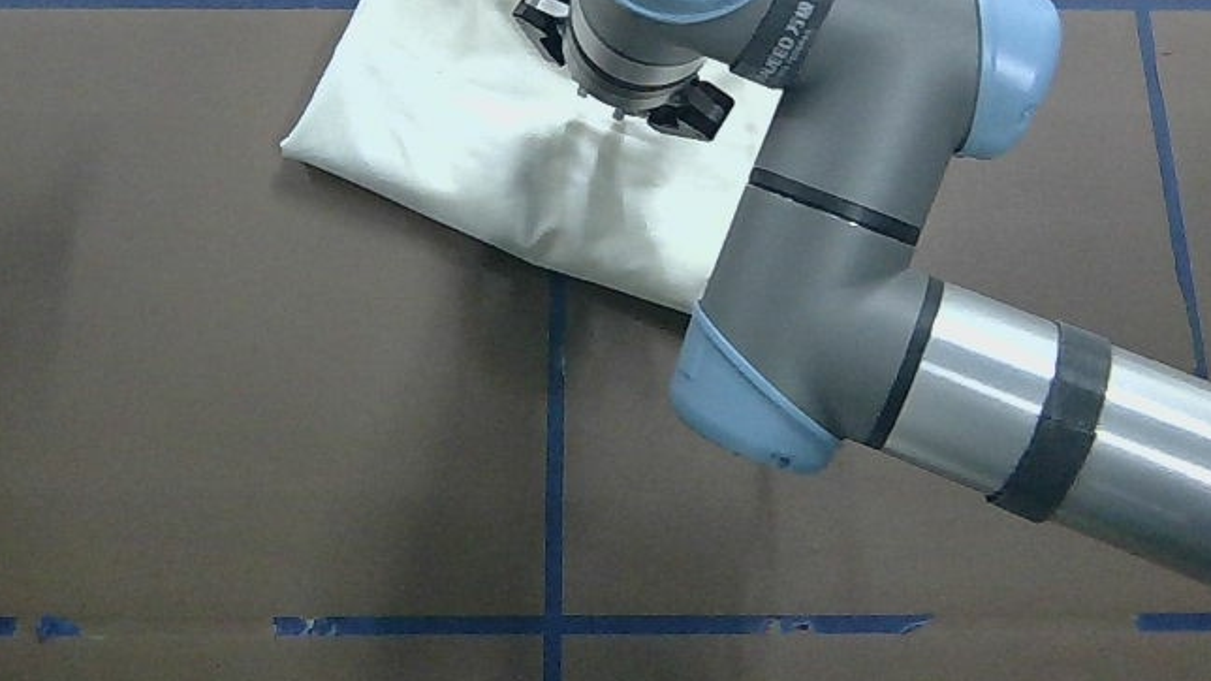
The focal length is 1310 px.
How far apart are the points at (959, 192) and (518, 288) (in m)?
0.293
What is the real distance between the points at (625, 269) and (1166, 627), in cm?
37.5
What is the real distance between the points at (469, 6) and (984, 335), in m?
0.468
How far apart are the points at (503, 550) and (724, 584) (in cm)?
13.1
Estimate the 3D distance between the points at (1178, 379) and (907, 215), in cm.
12.2
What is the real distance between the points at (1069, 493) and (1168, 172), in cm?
42.0
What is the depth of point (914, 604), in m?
0.762
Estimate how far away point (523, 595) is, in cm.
76.3
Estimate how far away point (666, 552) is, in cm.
77.1
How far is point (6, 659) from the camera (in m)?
0.744
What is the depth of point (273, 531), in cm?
77.0
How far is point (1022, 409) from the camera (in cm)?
50.1
